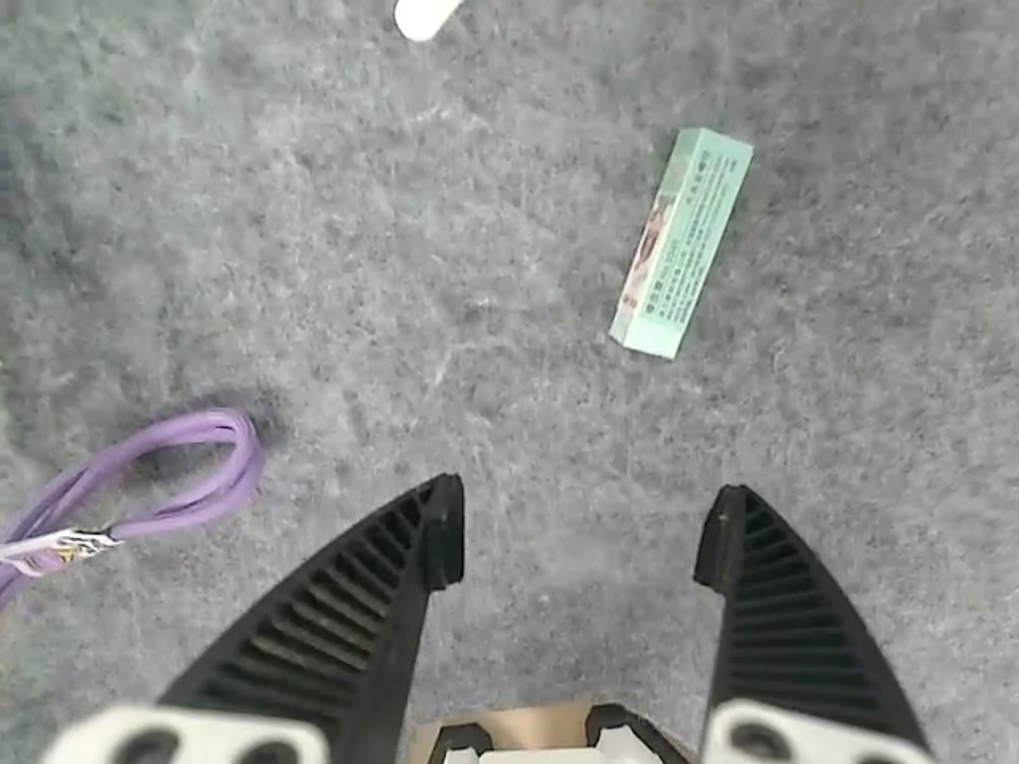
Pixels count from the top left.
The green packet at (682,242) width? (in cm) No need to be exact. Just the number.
2
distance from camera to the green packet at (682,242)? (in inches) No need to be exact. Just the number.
8
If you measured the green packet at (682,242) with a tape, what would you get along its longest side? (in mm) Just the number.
60
